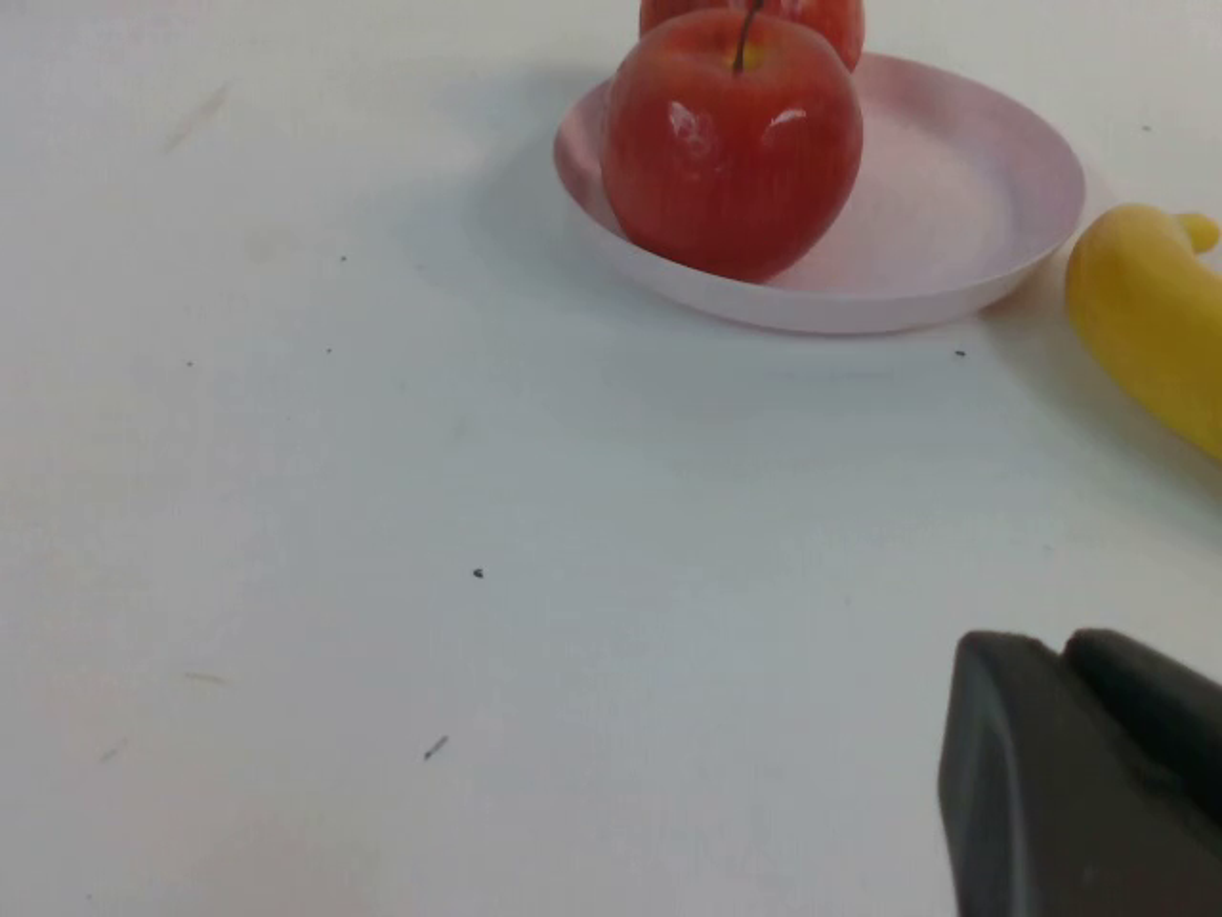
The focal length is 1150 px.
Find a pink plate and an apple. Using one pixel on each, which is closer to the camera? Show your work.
Pink plate: pixel (969, 191), depth ~ 42.2 cm
Apple: pixel (732, 128), depth ~ 32.7 cm
Compare the depths: 32.7 < 42.2
Closer: apple
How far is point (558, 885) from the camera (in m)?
0.226
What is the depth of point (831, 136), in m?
0.334
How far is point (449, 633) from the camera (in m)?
0.272
